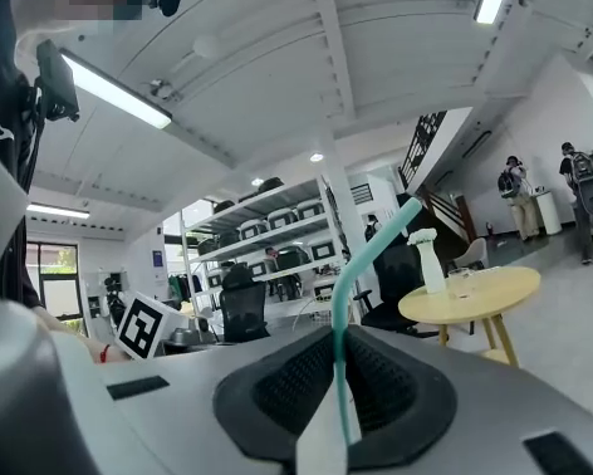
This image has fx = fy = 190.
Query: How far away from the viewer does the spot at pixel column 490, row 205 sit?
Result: 315.3 cm from the camera.
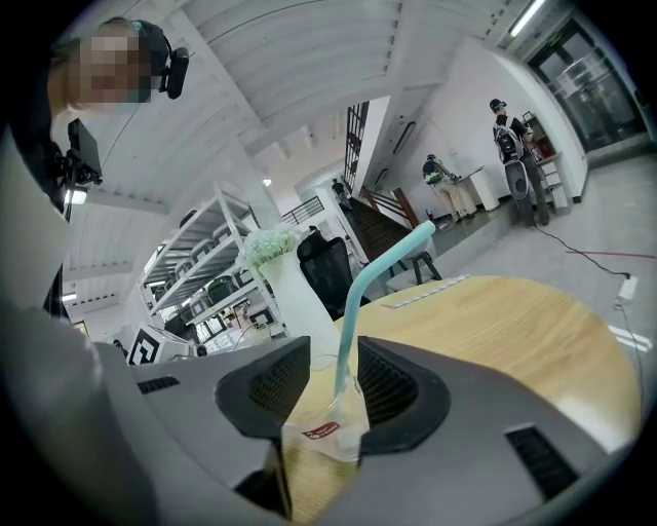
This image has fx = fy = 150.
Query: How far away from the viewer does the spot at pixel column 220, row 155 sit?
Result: 161.2 cm from the camera.
